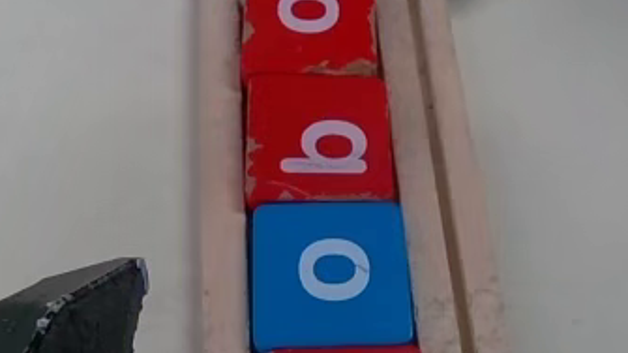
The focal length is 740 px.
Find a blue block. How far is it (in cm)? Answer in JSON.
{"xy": [328, 261], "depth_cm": 14.5}
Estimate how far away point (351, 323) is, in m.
0.140
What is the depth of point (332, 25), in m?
0.168
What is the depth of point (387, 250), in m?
0.147
